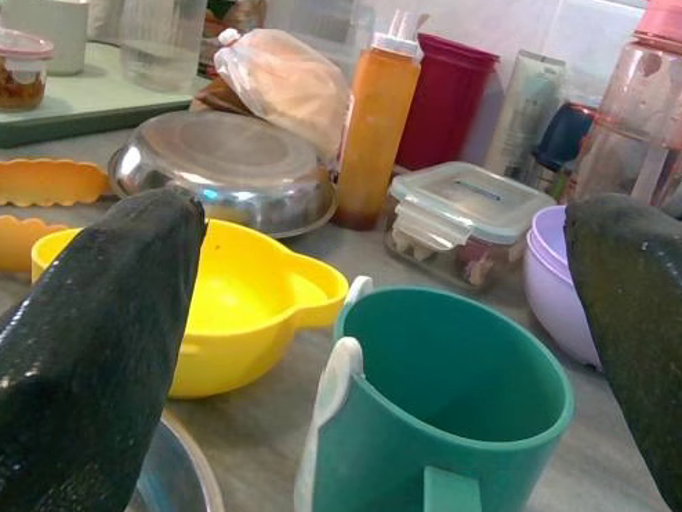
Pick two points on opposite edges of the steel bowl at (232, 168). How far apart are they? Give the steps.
Physical size ≈ 16.5 cm
Endpoints: (128, 140), (334, 196)
Size in the image = √((334 − 128)² + (196 − 140)²) = 213 px
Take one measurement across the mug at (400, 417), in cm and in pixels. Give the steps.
Physical size ≈ 7.3 cm
Endpoints: (316, 397), (551, 453)
Size in the image = √((551 − 316)² + (453 − 397)²) = 242 px
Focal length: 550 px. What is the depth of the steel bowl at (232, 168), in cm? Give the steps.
Distance from the camera = focal length × physical size / size in the image = 550 × 16.5 / 213 = 42.6 cm
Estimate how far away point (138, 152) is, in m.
0.406
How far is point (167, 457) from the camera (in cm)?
19.9
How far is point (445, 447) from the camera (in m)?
0.147
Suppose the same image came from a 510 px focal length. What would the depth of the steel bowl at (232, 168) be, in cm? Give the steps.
Distance from the camera = focal length × physical size / size in the image = 510 × 16.5 / 213 = 39.5 cm
